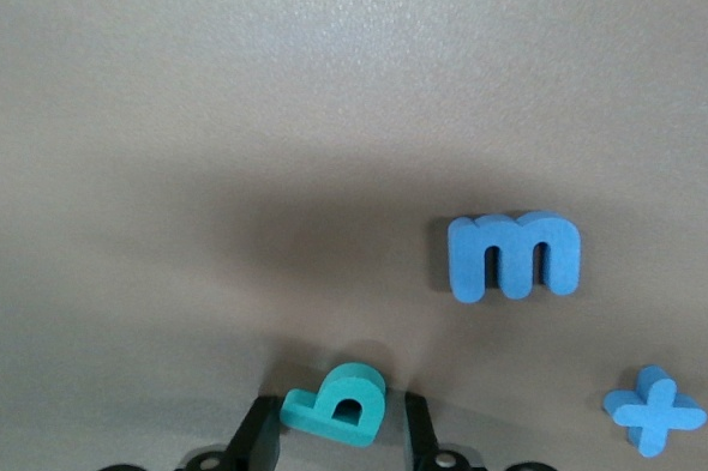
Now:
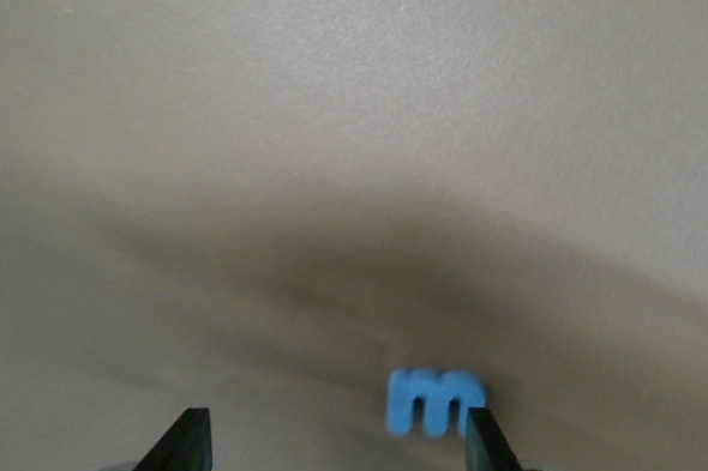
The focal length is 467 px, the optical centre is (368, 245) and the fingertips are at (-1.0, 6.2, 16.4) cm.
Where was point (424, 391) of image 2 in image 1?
[497, 239]
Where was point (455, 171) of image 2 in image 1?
out of view
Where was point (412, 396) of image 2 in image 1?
[482, 247]
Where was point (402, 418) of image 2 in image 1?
[474, 280]
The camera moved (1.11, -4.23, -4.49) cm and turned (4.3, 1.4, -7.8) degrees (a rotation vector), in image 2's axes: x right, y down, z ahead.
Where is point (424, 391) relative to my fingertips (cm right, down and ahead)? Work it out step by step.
In image 1: (497, 239)
Lens distortion: small
With the camera's turn undone = (497, 239) rotated by (-4.3, -1.4, 7.8) degrees = (482, 291)
Parallax in y = 291 - 391 = -100 px
Pixels from centre = 291 - 245 = 46 px
Depth = (focal length × move down - pixels from centre × move ahead) / parallax = (467 × (-4.23) - 46 × (-4.49)) / (-100) = (-1975.41 - (-206.54)) / (-100) = -1768.87 / (-100) = 17.7 cm
Right of the camera = (x - centre x) × depth / focal length = (424 - 368) × 17.7 / 467 = 2.1 cm
Down from the camera = (y - centre y) × depth / focal length = (391 - 245) × 17.7 / 467 = 5.5 cm
From the fingertips = (right, down, depth) - fingertips = (2.1, 5.5, 17.7) - (-1.0, 6.2, 16.4) = (3.1, -0.7, 1.3) cm
Between the fingers? maybe
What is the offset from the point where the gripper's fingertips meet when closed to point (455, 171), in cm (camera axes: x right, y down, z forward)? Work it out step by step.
In image 1: out of view, so can't triangulate
Depth by eye ≈ 16.2 cm
Right of the camera = (x - centre x) × depth / focal length = (455 - 368) × 16.2 / 467 = 3.0 cm
Down from the camera = (y - centre y) × depth / focal length = (171 - 245) × 16.2 / 467 = -2.6 cm
From the fingertips = (right, down, depth) - fingertips = (3.0, -2.6, 16.2) - (-1.0, 6.2, 16.4) = (4.0, -8.8, -0.2) cm
Between the fingers? no
